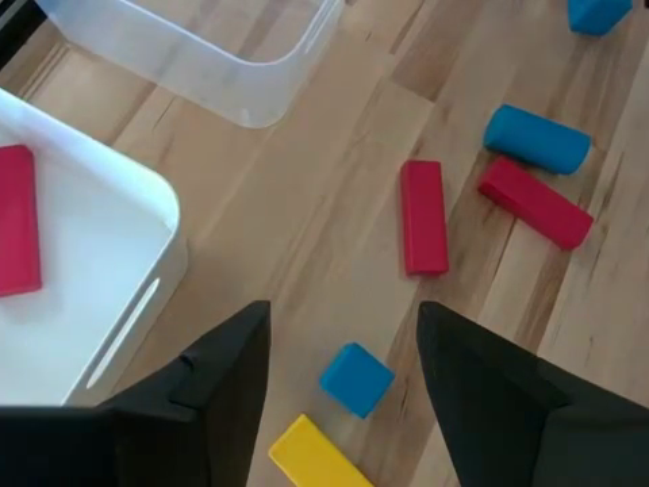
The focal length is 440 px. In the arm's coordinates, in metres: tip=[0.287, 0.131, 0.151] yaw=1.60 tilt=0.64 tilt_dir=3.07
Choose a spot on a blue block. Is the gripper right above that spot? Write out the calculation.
Blue block: at (357, 378)
Where the gripper would land: (307, 356)
Gap right in the image ≈ 0.026 m
Gap up in the image ≈ -0.013 m
Image right, in the arm's axes = (cos(yaw), sin(yaw)) = (cos(1.60), sin(1.60)) = (-0.029, 1.000)
Image up, in the arm's axes = (-sin(yaw), cos(yaw)) = (-1.000, -0.029)
Move = gap right · image right + gap up · image up = 0.026 · (-0.029, 1.000) + (-0.013) · (-1.000, -0.029) = (0.012, 0.026) m
Goal = tip + move = (0.287, 0.131) + (0.012, 0.026) = (0.299, 0.157) m
Distance to move = √(0.012² + 0.026²) = 0.029 m
Lined up (within 0.02 m)? 0.029 ≥ 0.02, so no
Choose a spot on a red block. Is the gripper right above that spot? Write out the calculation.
Red block: at (6, 211)
Where the gripper would land: (307, 356)
Gap right in the image ≈ -0.183 m
Gap up in the image ≈ 0.081 m
Image right, in the arm's axes = (cos(yaw), sin(yaw)) = (cos(1.60), sin(1.60)) = (-0.029, 1.000)
Image up, in the arm's axes = (-sin(yaw), cos(yaw)) = (-1.000, -0.029)
Move = gap right · image right + gap up · image up = -0.183 · (-0.029, 1.000) + 0.081 · (-1.000, -0.029) = (-0.076, -0.185) m
Goal = tip + move = (0.287, 0.131) + (-0.076, -0.185) = (0.211, -0.054) m
Distance to move = √((-0.076)² + (-0.185)²) = 0.200 m
Lined up (within 0.02 m)? 0.200 ≥ 0.02, so no
